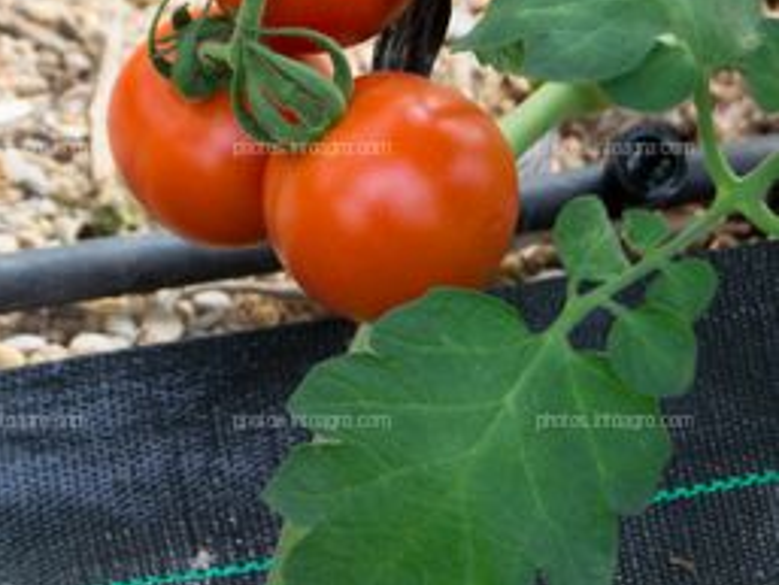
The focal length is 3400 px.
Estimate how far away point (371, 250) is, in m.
0.916
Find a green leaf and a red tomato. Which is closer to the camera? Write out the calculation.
Green leaf: pixel (456, 486), depth ≈ 82.2 cm
Red tomato: pixel (395, 198), depth ≈ 91.1 cm
Comparison: 82.2 < 91.1
Closer: green leaf
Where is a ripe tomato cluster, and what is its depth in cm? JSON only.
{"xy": [389, 131], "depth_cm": 91.4}
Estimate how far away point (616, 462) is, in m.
0.824
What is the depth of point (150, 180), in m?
0.965
